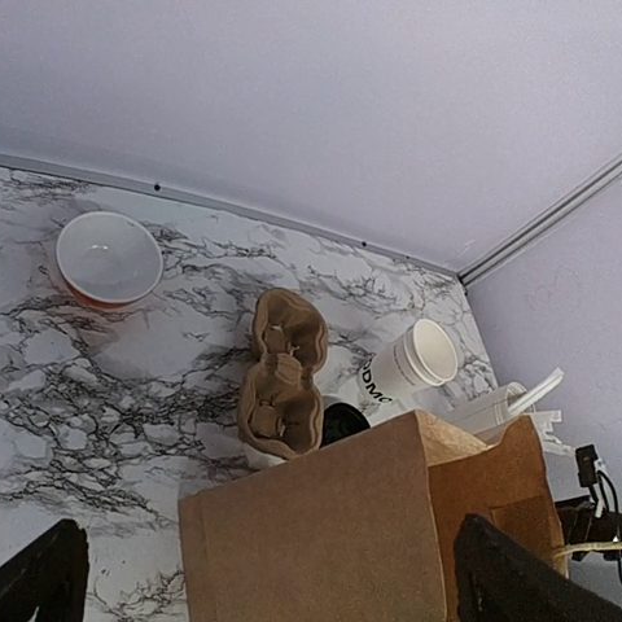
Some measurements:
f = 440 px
Tell me which is farther from the gripper's fingertips, the cardboard carrier at (342, 531) or the brown pulp cup carrier at (279, 407). -> The brown pulp cup carrier.
Answer right or left: which side of the small bowl at (109, 259) is the gripper on in the image? -> Right.
i need to know: does the cardboard carrier at (342, 531) go farther from the camera or closer to the camera when it's moved to the small bowl at (109, 259)? -> Farther.
